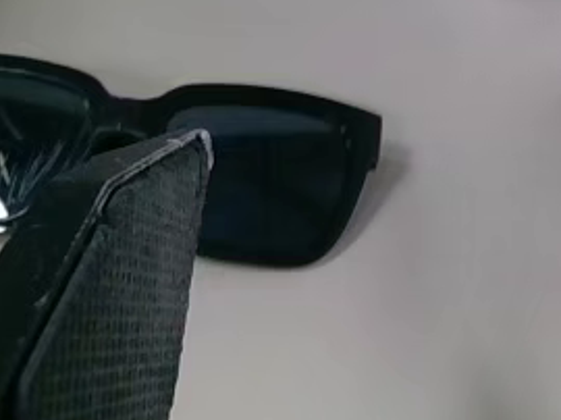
[request] Say the depth of the point at (x=59, y=215).
[reply] approximately 7.5 cm
[request] Less than 39 cm between the lens and the point at (x=426, y=111)? Answer yes or no.
[reply] yes
[request] how far away is the point at (x=530, y=294) from the camera in this shot
[reply] approximately 21.4 cm
[request] What's the depth of the point at (x=520, y=165) in this frame?
[reply] approximately 25.2 cm
[request] how far away is the point at (x=28, y=408) from the camera in this shot
[reply] approximately 6.3 cm
[request] How much is the distance from the point at (x=28, y=408) to the point at (x=59, y=215)?
[reply] approximately 1.8 cm
[request] Camera distance of the point at (x=329, y=169)?
[reply] approximately 23.0 cm
[request] What depth does the camera see the point at (x=308, y=175) at?
[reply] approximately 22.9 cm
